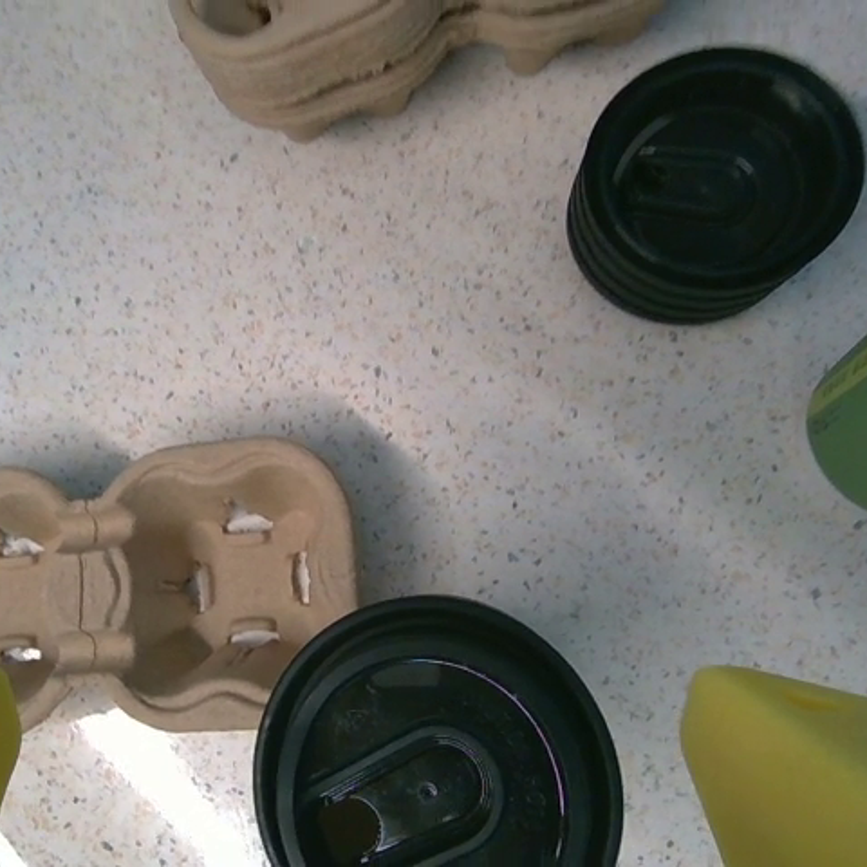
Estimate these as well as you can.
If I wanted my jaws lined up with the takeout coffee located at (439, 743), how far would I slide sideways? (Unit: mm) 22 right
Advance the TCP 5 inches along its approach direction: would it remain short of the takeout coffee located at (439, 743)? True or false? false
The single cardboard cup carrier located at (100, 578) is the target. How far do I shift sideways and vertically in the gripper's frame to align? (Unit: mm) 92 left, 94 down
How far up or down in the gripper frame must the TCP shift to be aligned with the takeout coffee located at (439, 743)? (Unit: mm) 63 down
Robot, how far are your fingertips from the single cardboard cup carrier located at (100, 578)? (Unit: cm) 19.9
